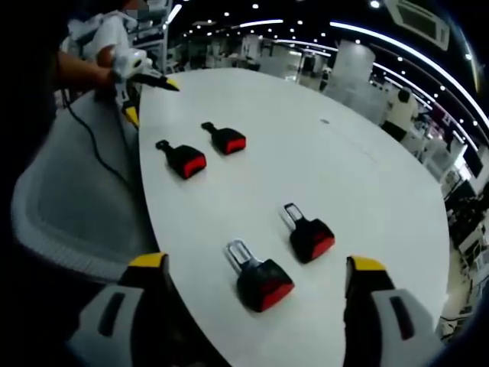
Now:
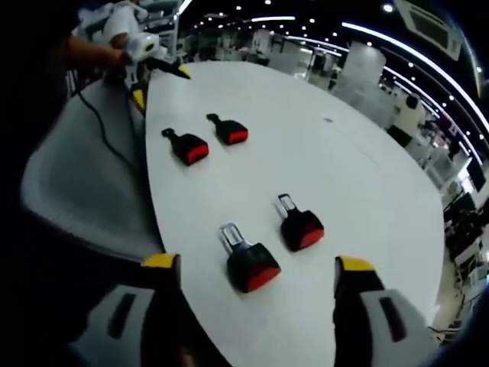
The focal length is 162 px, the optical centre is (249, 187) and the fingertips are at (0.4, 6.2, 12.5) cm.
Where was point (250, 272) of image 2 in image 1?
[263, 291]
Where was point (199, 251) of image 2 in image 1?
[207, 271]
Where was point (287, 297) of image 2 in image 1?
[302, 311]
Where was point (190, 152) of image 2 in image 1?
[187, 165]
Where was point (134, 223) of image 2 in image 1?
[134, 243]
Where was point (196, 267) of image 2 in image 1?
[206, 288]
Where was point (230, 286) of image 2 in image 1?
[242, 306]
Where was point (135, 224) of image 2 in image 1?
[135, 244]
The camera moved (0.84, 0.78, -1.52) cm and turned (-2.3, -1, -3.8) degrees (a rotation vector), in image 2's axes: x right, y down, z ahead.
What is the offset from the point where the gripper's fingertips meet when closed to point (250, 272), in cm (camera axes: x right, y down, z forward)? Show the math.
Match in image 1: (263, 291)
Lens distortion: too large to triangulate
Depth ≈ 15.4 cm
Right of the camera ≈ 0.1 cm
Down from the camera ≈ 8.9 cm
From the fingertips = (right, down, depth) − fingertips = (0.1, 8.9, 15.4) − (0.4, 6.2, 12.5) = (-0.3, 2.7, 2.9) cm
Would closing now pinch that exact spot? no
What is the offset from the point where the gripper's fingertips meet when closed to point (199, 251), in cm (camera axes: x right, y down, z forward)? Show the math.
Match in image 1: (207, 271)
Lens distortion: too large to triangulate
Depth ≈ 18.6 cm
Right of the camera ≈ -6.3 cm
Down from the camera ≈ 8.1 cm
From the fingertips = (right, down, depth) − fingertips = (-6.3, 8.1, 18.6) − (0.4, 6.2, 12.5) = (-6.7, 1.9, 6.1) cm
Would closing now pinch that exact spot? no
